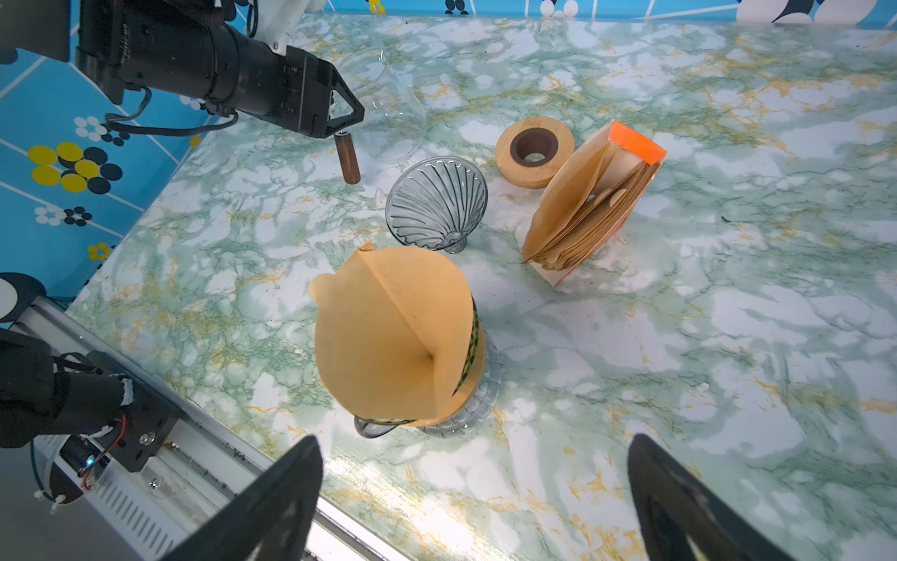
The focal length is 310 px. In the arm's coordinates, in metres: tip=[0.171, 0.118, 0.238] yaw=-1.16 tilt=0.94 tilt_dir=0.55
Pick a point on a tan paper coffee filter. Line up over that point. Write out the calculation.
Tan paper coffee filter: pixel (394, 326)
Going straight down, the gripper lands at: (516, 440)
Error right in the image: about -0.074 m
Error up in the image: about 0.069 m
Image right, in the arm's axes = (cos(yaw), sin(yaw)) = (cos(-1.16), sin(-1.16)) = (0.399, -0.917)
Image up, in the arm's axes = (-sin(yaw), cos(yaw)) = (0.917, 0.399)
Move = error right * image right + error up * image up = -0.074 * (0.399, -0.917) + 0.069 * (0.917, 0.399) = (0.034, 0.095) m
Target = tip + move = (0.171, 0.118) + (0.034, 0.095) = (0.205, 0.213) m
Length of the move = sqrt(0.034^2 + 0.095^2) = 0.101 m
Already lined up (within 0.02 m)? 0.101 >= 0.02, so no
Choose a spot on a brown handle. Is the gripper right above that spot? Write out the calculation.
Brown handle: pixel (353, 162)
Going straight down, the gripper lands at: (516, 440)
Error right in the image: about -0.192 m
Error up in the image: about 0.311 m
Image right, in the arm's axes = (cos(yaw), sin(yaw)) = (cos(-1.16), sin(-1.16)) = (0.399, -0.917)
Image up, in the arm's axes = (-sin(yaw), cos(yaw)) = (0.917, 0.399)
Move = error right * image right + error up * image up = -0.192 * (0.399, -0.917) + 0.311 * (0.917, 0.399) = (0.209, 0.300) m
Target = tip + move = (0.171, 0.118) + (0.209, 0.300) = (0.380, 0.418) m
Length of the move = sqrt(0.209^2 + 0.300^2) = 0.366 m
Lined up (within 0.02 m)? 0.366 >= 0.02, so no
